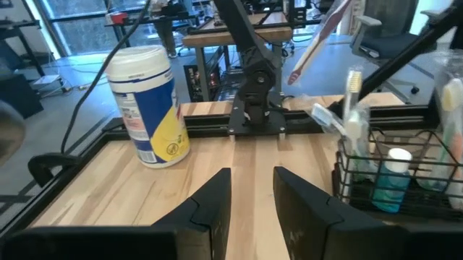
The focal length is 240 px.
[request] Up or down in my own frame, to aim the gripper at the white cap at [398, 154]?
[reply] down
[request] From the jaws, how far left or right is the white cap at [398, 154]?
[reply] 18.3 cm to the right
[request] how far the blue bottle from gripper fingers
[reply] 26.0 cm
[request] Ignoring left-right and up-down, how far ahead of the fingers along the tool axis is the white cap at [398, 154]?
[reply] 15.1 cm
